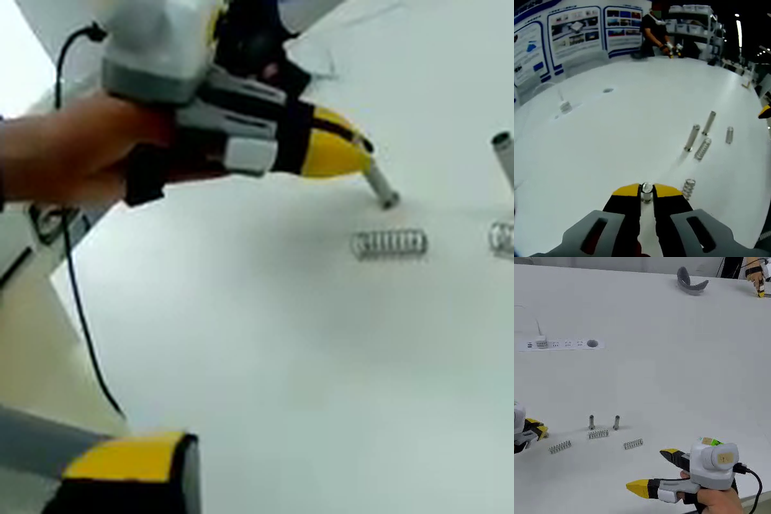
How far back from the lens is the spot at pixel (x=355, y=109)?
Around 20.8 inches.

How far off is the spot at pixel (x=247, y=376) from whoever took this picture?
Around 13.4 inches.

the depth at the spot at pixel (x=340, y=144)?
Around 13.0 inches.

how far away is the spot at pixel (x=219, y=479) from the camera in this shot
Around 11.6 inches.

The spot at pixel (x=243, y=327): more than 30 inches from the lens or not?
No.

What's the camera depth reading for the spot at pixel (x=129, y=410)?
Around 15.8 inches.

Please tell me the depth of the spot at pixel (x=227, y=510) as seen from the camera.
Around 10.8 inches.

